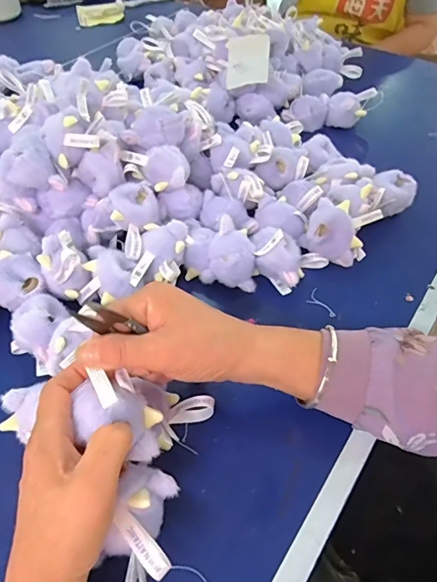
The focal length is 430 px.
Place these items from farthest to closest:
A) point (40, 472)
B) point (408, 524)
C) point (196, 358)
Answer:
point (408, 524) → point (196, 358) → point (40, 472)

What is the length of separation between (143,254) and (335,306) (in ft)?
0.669

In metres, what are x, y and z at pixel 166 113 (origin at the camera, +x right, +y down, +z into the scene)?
(-0.057, -0.195, 0.474)

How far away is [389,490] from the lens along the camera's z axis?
414 mm

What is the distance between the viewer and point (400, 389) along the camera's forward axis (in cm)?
31.8

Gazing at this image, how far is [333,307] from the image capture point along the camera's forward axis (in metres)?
0.441

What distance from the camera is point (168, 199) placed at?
19.16 inches

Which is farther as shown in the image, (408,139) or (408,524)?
(408,139)

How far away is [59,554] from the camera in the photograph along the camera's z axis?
0.238 meters

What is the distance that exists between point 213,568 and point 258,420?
0.111m

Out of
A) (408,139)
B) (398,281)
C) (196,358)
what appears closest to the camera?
(196,358)

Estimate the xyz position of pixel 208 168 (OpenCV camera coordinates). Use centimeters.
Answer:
(-1.3, -15.6, 54.7)

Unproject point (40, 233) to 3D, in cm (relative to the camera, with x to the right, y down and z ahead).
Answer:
(-20.1, -6.5, 48.7)

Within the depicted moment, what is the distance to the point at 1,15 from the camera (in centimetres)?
94.6

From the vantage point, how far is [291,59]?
69.7 centimetres

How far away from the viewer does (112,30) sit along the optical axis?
0.905 meters

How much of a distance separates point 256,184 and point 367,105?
28.8 centimetres

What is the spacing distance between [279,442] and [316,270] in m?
0.198

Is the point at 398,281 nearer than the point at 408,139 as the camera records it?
Yes

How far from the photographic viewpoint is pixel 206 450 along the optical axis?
0.352 meters

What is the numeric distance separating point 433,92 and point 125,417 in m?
0.724

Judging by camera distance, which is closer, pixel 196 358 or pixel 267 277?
pixel 196 358

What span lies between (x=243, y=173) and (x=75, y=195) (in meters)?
0.192
